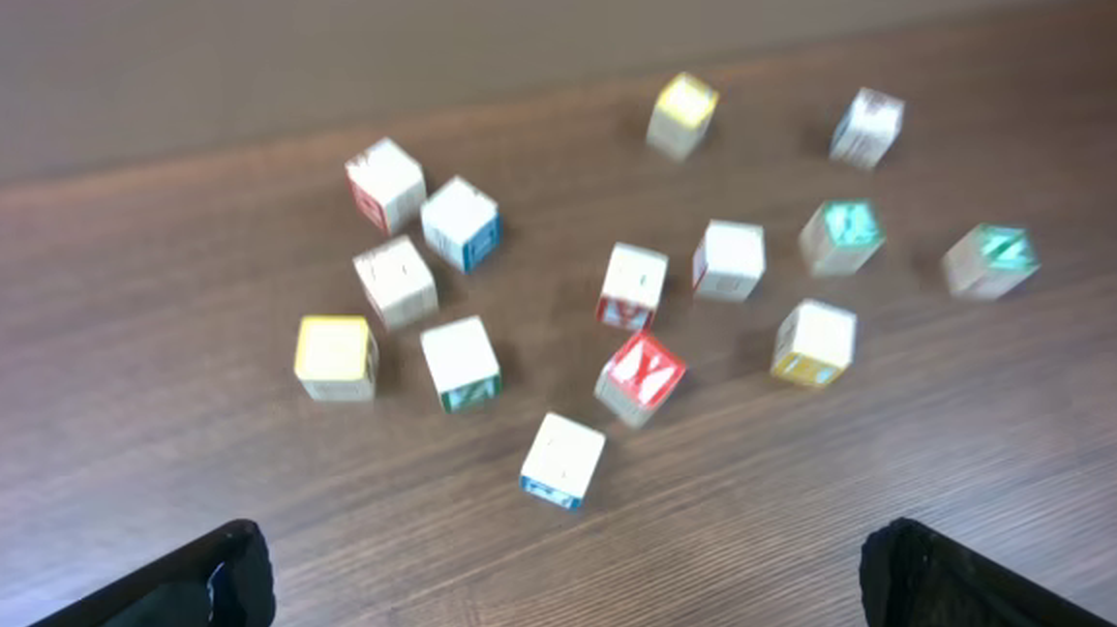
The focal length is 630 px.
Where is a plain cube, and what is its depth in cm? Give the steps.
Pixel: (562, 461)
Opposite edges: (530, 448), (591, 474)
Apparent size = √((591 - 530)² + (474 - 448)²) = 66 px
Physical size ≈ 2.9 cm
Distance from the camera = focal length × physical size / apparent size = 630 × 2.9 / 66 = 27.7 cm
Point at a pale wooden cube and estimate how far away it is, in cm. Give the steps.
Pixel: (992, 260)
Opposite edges: (972, 230), (1004, 292)
Apparent size = √((1004 - 972)² + (292 - 230)²) = 70 px
Physical size ≈ 4.2 cm
Distance from the camera = focal length × physical size / apparent size = 630 × 4.2 / 70 = 37.8 cm
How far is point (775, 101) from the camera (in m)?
0.445
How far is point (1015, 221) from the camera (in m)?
0.415
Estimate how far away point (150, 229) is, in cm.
34.6
